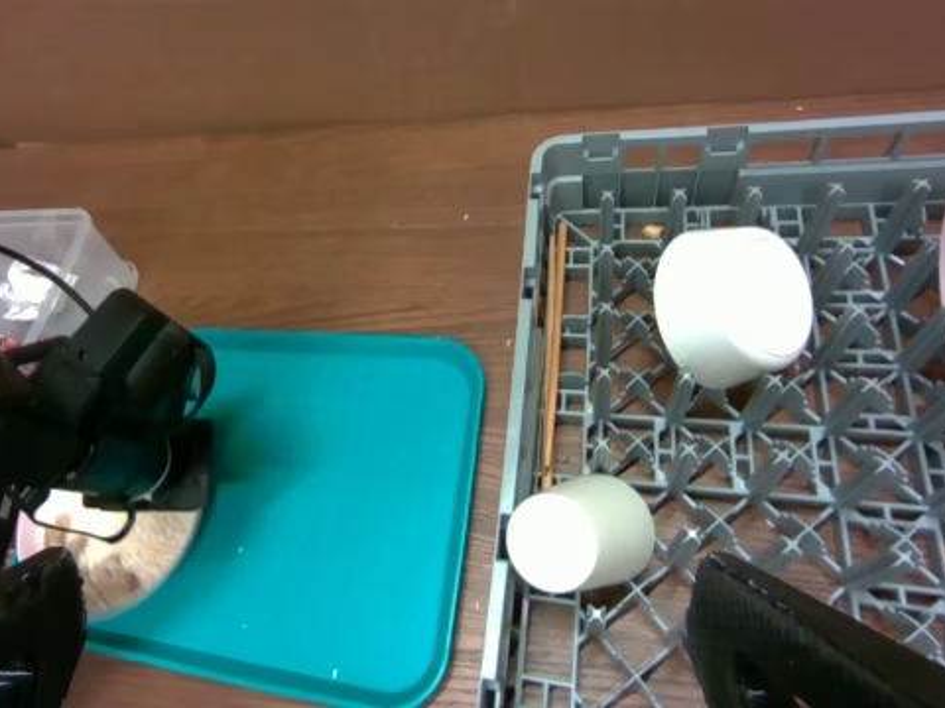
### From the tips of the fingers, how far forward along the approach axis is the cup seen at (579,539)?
219 millimeters

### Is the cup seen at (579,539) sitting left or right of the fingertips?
right

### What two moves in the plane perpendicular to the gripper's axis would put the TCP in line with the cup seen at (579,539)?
right: 112 millimeters; down: 181 millimeters

